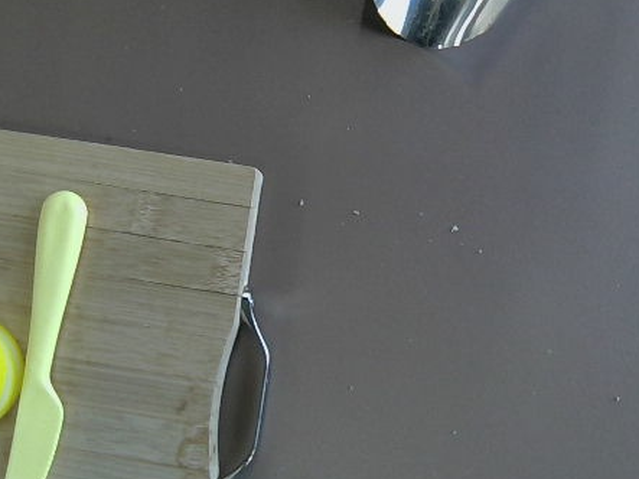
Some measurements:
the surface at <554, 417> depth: 33.9 centimeters.
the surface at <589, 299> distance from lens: 34.1 centimeters.
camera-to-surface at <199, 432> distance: 33.4 centimeters.
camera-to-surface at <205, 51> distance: 35.9 centimeters.
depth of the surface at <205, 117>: 35.7 centimeters.
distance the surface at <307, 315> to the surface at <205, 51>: 14.8 centimeters.
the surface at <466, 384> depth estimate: 34.3 centimeters.
